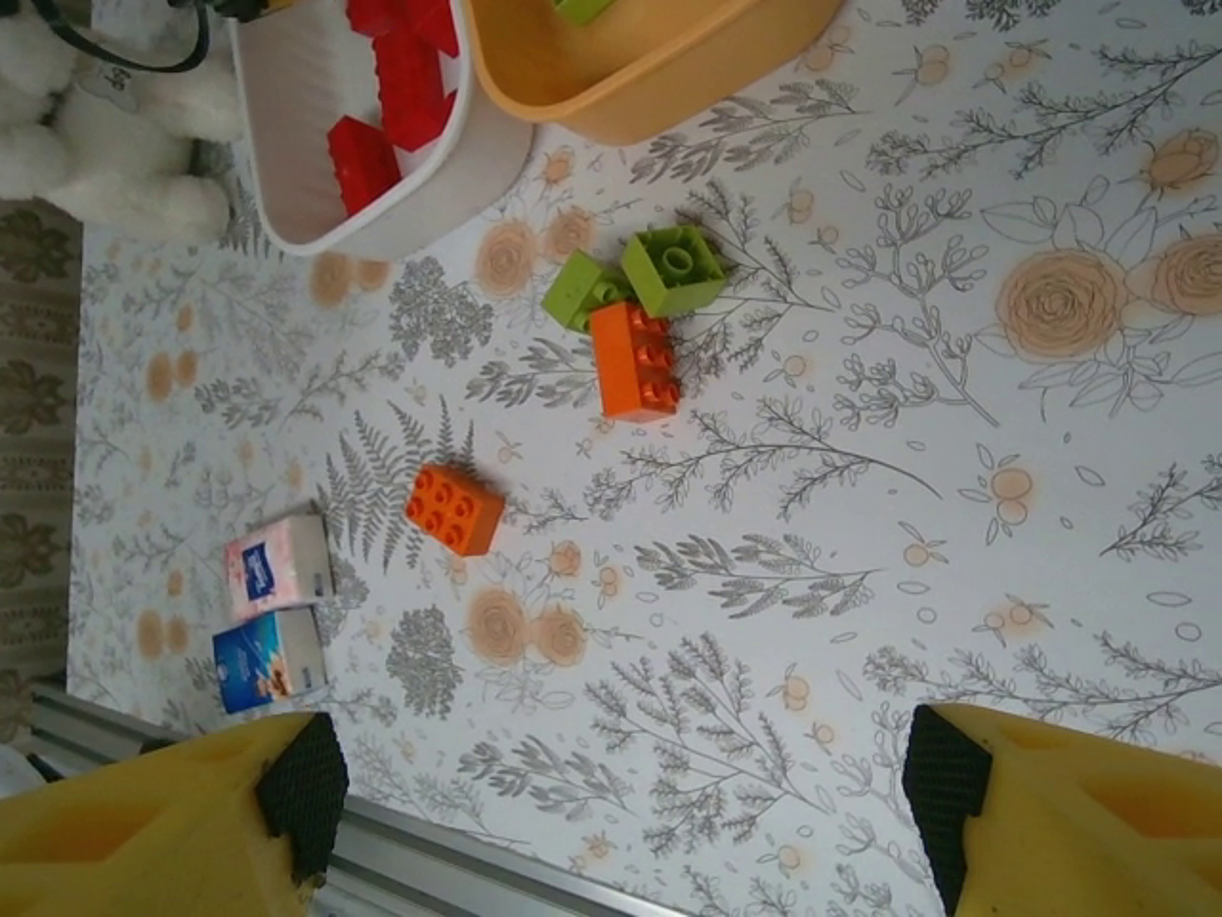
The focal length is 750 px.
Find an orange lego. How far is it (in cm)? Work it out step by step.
Position in the image: (634, 358)
Opposite edges: (625, 303), (644, 420)
Size in pixels = √((644 − 625)² + (420 − 303)²) = 119 px
Actual size ≈ 5.1 cm
Depth = focal length × actual size ÷ size in pixels = 750 × 5.1 ÷ 119 = 32.1 cm
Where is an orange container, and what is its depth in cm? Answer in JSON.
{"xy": [631, 75], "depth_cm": 28.5}
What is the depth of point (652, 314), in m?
0.318
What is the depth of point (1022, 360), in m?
0.266
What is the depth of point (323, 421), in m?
0.474
